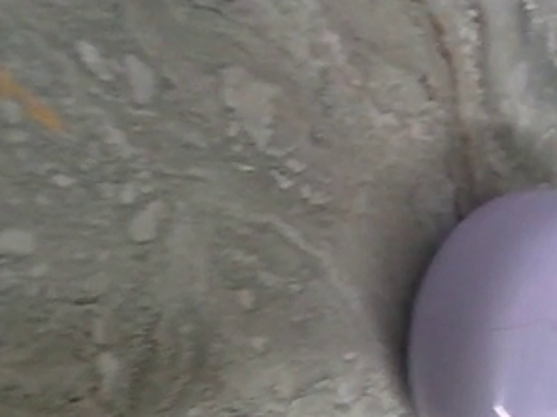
Q1. the depth at the shut lilac case at column 525, row 334?
A1. The distance from the camera to the shut lilac case at column 525, row 334 comes out to 10.8 cm.

Q2. the depth at pixel column 450, row 291?
A2. The distance from the camera to pixel column 450, row 291 comes out to 11.0 cm.

Q3. the depth at pixel column 172, row 161?
A3. The distance from the camera to pixel column 172, row 161 comes out to 9.5 cm.

Q4. the depth at pixel column 416, row 372?
A4. The distance from the camera to pixel column 416, row 372 comes out to 11.4 cm.

Q5. the depth at pixel column 84, row 397?
A5. The distance from the camera to pixel column 84, row 397 comes out to 9.0 cm.

Q6. the depth at pixel column 338, row 333?
A6. The distance from the camera to pixel column 338, row 333 comes out to 11.3 cm.

